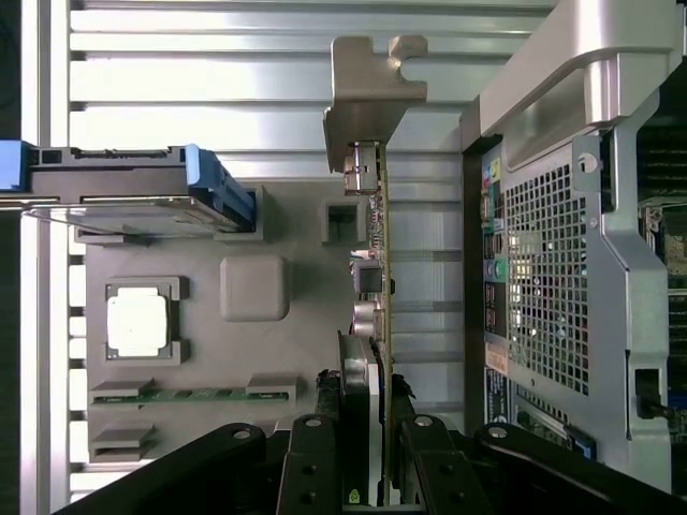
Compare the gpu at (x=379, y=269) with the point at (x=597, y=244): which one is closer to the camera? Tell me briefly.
The gpu at (x=379, y=269), it seems.
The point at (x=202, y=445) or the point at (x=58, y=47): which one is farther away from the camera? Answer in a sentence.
The farther one is the point at (x=58, y=47).
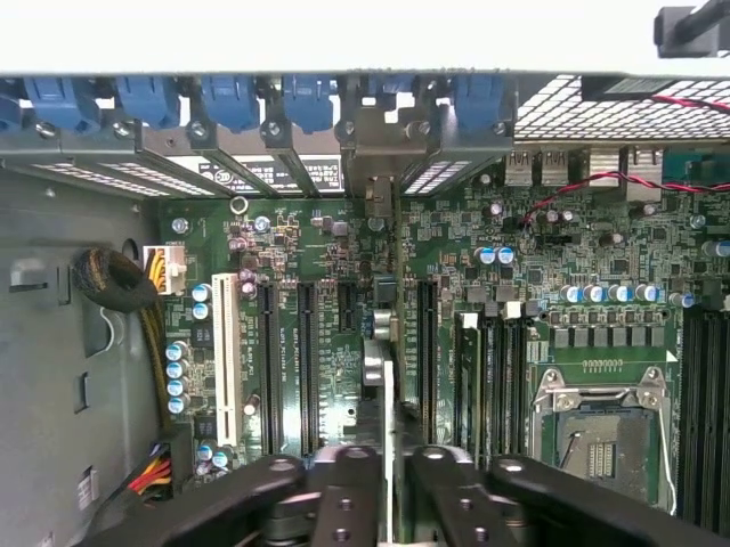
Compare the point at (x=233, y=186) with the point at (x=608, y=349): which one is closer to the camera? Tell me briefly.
The point at (x=233, y=186), it seems.
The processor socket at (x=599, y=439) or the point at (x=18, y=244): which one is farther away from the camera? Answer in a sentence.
The farther one is the processor socket at (x=599, y=439).
